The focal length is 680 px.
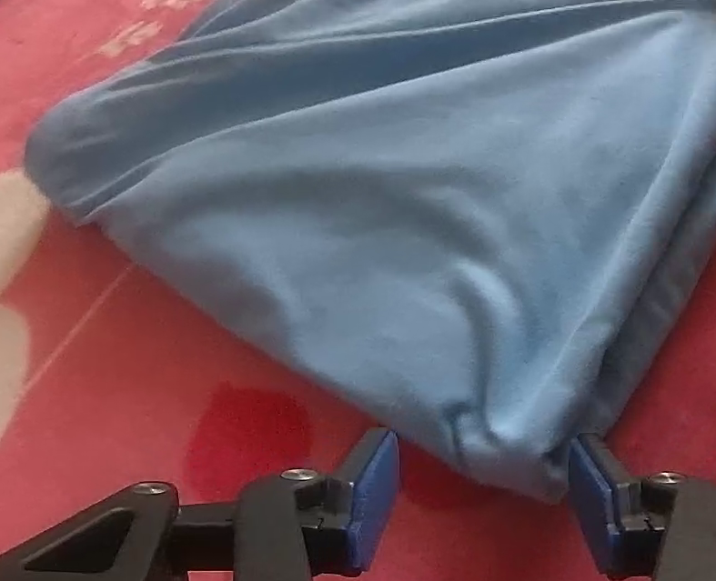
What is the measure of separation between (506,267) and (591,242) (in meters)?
0.03

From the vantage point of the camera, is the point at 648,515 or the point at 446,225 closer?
the point at 648,515

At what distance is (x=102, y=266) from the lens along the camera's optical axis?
29.1cm

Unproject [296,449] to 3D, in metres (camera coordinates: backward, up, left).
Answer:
(-0.211, -0.050, 0.020)

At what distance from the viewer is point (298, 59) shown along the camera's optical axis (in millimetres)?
291

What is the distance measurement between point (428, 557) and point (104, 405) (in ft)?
0.45

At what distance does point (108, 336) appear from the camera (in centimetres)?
26.5

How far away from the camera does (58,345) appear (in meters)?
0.27

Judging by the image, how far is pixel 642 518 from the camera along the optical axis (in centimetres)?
9.6

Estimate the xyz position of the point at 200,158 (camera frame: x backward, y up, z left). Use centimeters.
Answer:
(-27.5, 5.4, 6.6)

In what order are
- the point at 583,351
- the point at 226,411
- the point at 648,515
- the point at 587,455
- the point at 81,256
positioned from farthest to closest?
the point at 81,256 → the point at 226,411 → the point at 583,351 → the point at 587,455 → the point at 648,515

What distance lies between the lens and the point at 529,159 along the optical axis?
9.10 inches

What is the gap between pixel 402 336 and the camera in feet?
0.68

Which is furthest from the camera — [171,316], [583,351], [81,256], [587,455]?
[81,256]

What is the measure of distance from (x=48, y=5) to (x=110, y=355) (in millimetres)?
432

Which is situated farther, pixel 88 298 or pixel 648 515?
pixel 88 298

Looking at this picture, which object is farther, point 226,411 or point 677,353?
point 226,411

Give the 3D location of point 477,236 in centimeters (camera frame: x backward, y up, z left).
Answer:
(-22.1, 1.8, -3.9)

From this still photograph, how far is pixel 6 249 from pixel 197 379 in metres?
0.16

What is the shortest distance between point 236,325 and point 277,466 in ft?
0.17

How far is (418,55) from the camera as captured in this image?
276 millimetres

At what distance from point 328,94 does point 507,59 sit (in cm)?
7.7

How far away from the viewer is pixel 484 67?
0.26 metres
